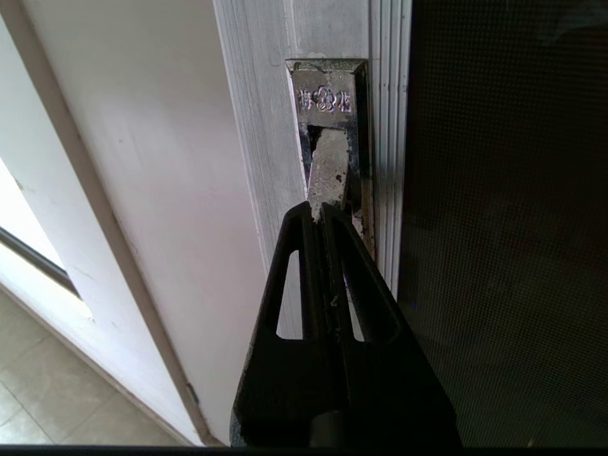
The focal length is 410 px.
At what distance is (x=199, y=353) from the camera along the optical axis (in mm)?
930

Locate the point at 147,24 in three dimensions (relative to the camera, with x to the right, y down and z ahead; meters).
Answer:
(-0.172, -0.224, 0.441)

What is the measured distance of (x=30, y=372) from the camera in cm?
176.4

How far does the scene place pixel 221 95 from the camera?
0.434 metres

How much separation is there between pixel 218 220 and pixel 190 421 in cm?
90.1

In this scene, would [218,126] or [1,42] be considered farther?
[1,42]

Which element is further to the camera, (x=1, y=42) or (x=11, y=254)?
(x=11, y=254)

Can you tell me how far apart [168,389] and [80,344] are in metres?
0.769

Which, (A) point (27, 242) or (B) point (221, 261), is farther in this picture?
(A) point (27, 242)

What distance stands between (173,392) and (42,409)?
87.7cm

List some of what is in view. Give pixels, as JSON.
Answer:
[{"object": "large dark tinted glass door", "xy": [541, 221]}]

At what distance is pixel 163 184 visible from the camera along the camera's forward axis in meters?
0.613

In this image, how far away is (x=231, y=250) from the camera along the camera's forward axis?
1.958ft

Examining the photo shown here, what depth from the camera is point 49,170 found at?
2.611 ft

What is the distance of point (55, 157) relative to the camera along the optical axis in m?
0.742

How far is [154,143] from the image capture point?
22.31 inches

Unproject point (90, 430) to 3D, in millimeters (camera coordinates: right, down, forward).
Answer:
(-816, 777, 1520)

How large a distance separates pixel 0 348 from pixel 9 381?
247mm
